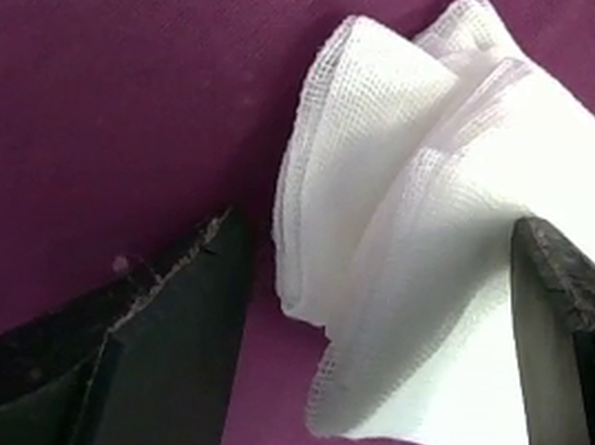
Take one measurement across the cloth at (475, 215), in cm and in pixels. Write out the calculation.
Actual size ≈ 6.4 cm
Endpoints: (316, 374), (583, 109)
Size in pixels = sqrt((583 - 316)^2 + (374 - 109)^2) = 376 px
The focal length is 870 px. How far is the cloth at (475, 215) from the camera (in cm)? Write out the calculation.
Depth = focal length * actual size / size in pixels = 870 * 6.4 / 376 = 14.8 cm
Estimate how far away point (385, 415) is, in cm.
15.0
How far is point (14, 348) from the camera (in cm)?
8.8
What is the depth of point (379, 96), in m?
0.141
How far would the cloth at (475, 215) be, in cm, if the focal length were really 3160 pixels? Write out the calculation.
Depth = focal length * actual size / size in pixels = 3160 * 6.4 / 376 = 53.8 cm
